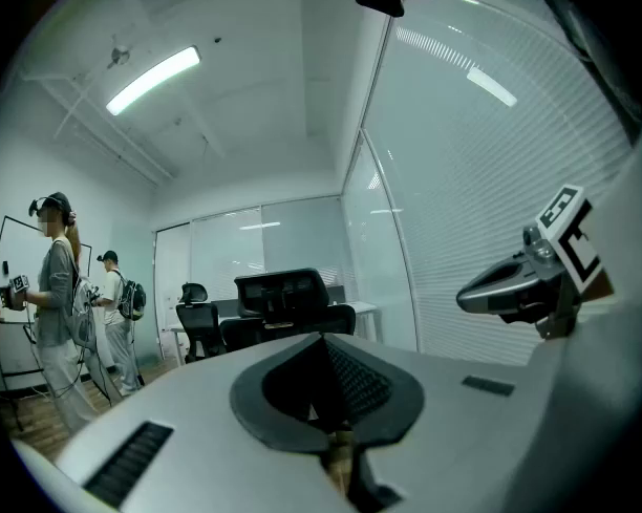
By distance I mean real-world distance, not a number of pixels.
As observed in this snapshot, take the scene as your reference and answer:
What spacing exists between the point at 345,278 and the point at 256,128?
9.380 feet

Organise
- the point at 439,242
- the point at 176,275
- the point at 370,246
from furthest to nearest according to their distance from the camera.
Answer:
the point at 176,275
the point at 370,246
the point at 439,242

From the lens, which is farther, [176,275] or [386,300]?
[176,275]

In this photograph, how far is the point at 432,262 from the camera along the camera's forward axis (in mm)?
771

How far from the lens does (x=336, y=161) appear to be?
7.555 feet

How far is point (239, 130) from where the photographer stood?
208.5 centimetres

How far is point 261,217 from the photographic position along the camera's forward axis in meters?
2.275

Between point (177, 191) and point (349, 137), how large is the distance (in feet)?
10.417

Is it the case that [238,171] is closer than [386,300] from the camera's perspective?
No

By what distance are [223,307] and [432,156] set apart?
2.679 m

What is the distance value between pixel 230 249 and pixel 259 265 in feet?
1.779

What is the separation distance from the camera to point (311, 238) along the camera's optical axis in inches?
88.67

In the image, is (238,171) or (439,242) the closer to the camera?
(439,242)

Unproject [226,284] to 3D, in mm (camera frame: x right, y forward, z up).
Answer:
(-1373, 2075, -412)

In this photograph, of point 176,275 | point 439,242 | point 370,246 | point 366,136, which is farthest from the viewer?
point 176,275

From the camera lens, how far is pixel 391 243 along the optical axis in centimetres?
116.3

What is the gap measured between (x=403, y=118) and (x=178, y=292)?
11.183 feet

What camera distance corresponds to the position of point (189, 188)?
2315 millimetres

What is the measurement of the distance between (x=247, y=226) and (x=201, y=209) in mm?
961

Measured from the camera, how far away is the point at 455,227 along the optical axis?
1.939 ft

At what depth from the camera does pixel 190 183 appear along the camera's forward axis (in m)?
2.335

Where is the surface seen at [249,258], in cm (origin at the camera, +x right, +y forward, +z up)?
(-103.2, 215.8, -3.1)

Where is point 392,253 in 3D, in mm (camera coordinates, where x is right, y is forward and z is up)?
(556, 1164, 24)
